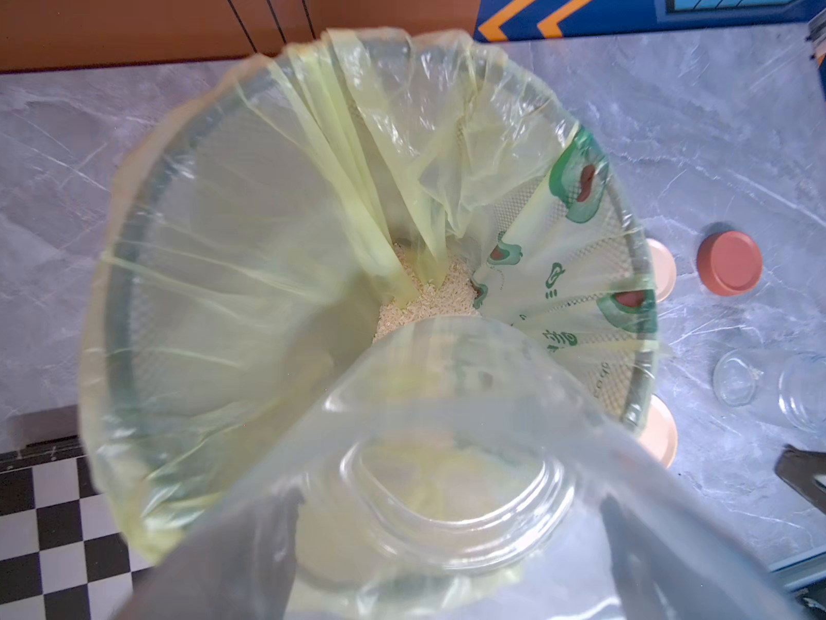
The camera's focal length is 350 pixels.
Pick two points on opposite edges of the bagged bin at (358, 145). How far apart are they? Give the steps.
Actual size: about 23.1 cm
Edge pixels: (84, 337), (619, 196)
Apparent size = sqrt((619 - 84)^2 + (337 - 196)^2) = 553 px
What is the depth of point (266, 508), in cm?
7.4
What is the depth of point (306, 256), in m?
0.211
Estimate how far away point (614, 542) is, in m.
0.076
